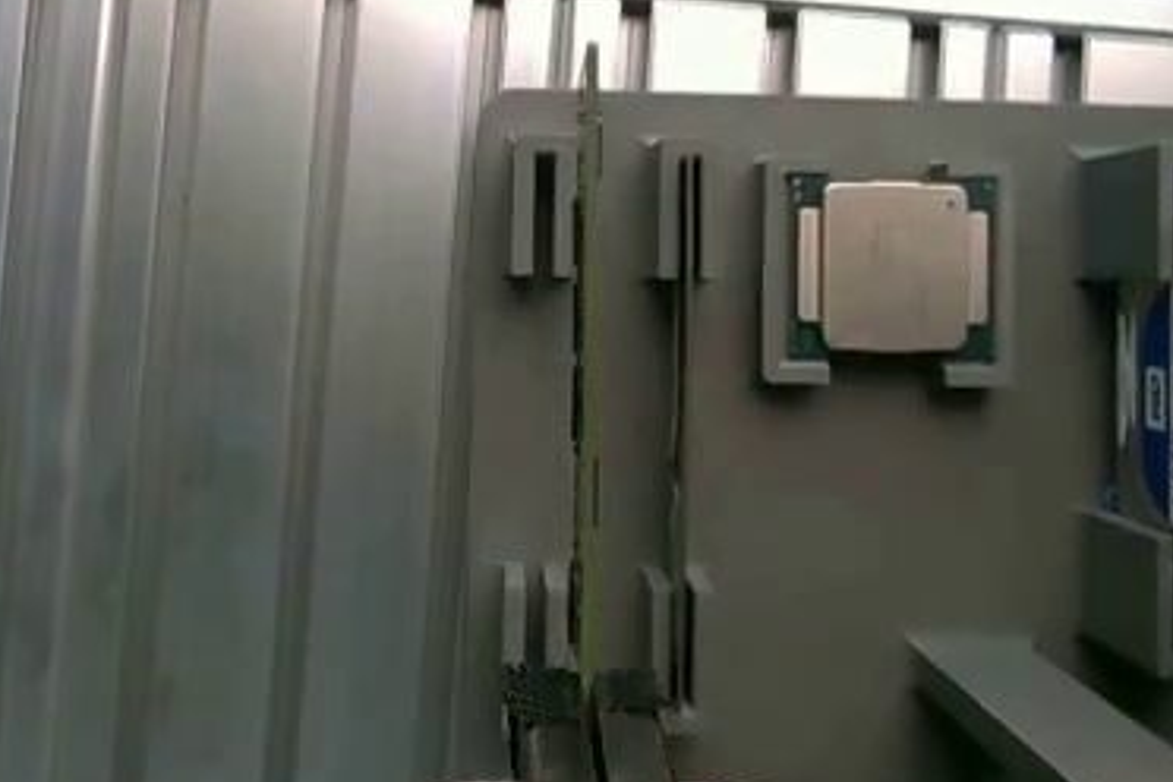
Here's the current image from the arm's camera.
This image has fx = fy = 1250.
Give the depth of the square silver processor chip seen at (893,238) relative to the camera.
31.4 cm

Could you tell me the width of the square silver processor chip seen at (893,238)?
3.8 cm

